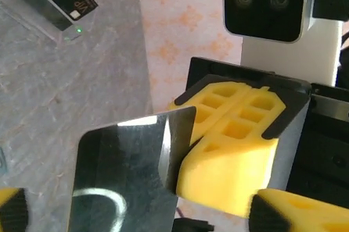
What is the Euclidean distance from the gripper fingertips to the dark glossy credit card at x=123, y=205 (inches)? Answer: 0.2 in.
